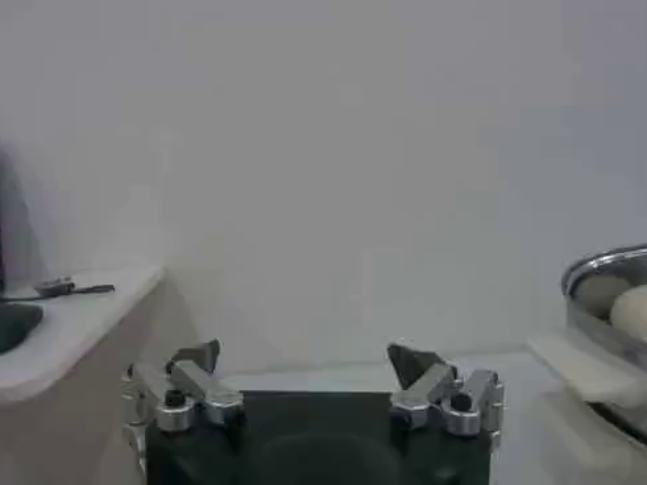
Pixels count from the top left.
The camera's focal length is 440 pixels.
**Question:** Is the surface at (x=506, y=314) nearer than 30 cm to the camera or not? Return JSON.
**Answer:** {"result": false}

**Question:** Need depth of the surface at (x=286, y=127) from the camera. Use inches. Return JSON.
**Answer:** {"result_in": 25.7}

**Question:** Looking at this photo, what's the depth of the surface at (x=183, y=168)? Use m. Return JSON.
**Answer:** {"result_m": 0.669}

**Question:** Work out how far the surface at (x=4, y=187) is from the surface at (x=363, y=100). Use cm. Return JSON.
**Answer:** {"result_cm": 60.6}

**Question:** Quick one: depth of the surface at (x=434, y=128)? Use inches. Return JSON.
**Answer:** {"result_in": 25.5}

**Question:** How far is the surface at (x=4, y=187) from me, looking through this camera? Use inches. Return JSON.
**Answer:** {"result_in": 26.9}

